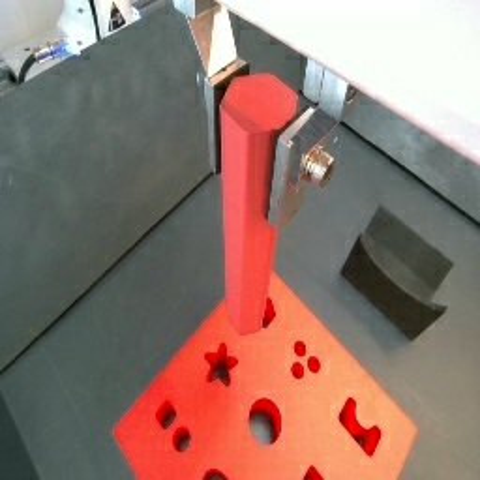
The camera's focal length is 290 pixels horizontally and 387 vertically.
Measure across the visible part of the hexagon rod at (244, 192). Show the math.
True size: about 13.8 cm
Edges: (227, 307), (263, 74)
Apparent size = sqrt((263 - 227)^2 + (307 - 74)^2) = 236 px
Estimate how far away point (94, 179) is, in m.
0.397
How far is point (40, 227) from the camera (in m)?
0.360
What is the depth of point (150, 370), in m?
0.376
